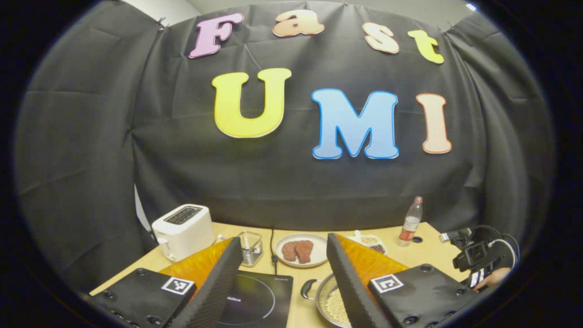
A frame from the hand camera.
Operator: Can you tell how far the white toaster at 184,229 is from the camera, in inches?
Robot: 18.2 inches.
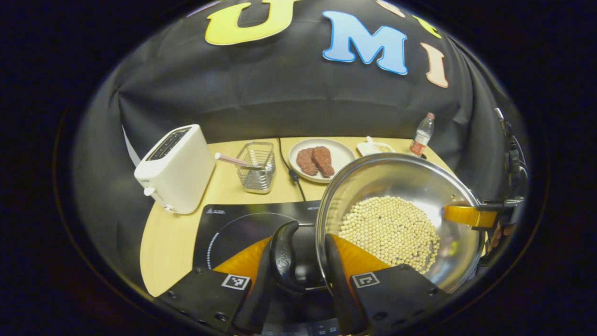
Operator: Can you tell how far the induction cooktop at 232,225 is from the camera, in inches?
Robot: 10.0 inches.
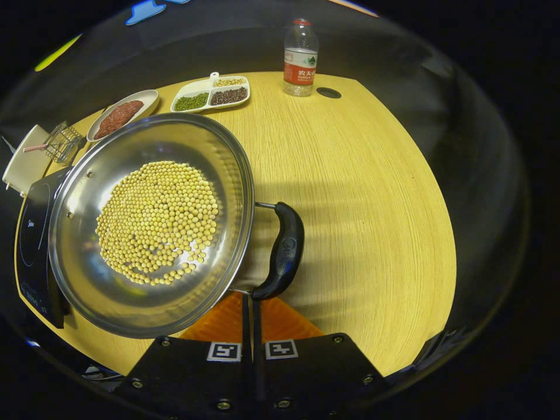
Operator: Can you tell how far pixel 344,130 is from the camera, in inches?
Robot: 10.9 inches.
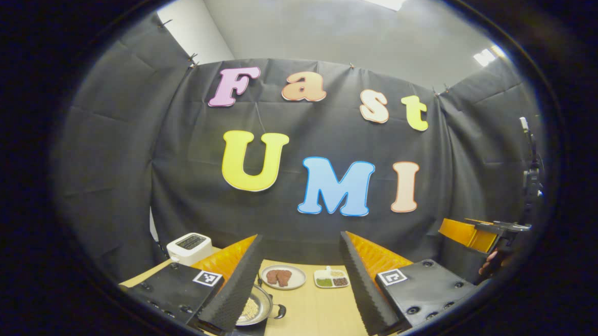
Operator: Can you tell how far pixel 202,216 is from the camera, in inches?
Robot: 30.7 inches.
